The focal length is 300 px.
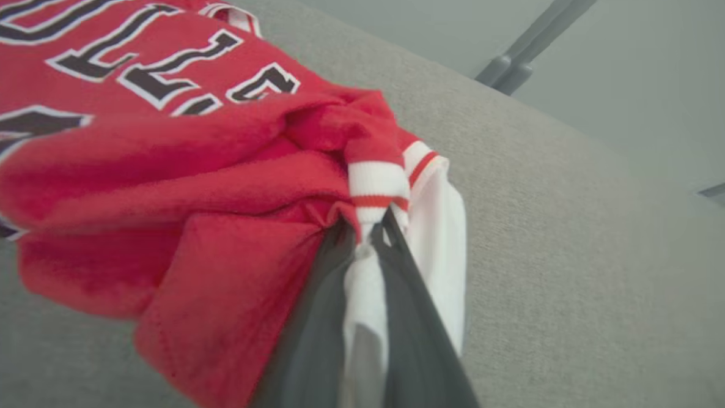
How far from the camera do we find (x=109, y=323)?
0.124m

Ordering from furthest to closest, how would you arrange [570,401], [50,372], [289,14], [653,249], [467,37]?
[467,37], [653,249], [289,14], [570,401], [50,372]

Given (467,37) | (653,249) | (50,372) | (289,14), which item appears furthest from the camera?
(467,37)

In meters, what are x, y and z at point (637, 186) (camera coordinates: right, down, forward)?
(0.294, -0.018, 0.317)

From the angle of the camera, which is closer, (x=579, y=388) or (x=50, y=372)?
(x=50, y=372)

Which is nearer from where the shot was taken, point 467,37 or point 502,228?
point 502,228

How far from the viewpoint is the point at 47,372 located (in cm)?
11.1

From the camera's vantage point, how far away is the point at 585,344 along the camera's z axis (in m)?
0.209

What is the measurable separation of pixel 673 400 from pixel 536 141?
228 mm

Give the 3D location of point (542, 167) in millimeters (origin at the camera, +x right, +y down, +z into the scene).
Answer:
(158, -32, 265)

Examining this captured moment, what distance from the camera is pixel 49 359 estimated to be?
0.370 ft

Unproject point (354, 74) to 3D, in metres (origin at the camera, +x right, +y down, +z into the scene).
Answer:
(-0.006, -0.101, 0.230)

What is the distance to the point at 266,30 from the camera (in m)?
0.220

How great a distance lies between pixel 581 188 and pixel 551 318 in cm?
13.4

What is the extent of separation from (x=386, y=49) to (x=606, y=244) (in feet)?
0.830

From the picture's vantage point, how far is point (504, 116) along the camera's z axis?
10.90 inches

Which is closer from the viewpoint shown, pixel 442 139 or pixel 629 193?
pixel 442 139

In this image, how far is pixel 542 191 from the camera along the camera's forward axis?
252 millimetres

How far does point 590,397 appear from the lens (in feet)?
0.638

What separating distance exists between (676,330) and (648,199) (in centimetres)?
13.5

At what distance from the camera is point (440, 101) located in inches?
9.95

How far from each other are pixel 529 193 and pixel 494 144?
0.049m
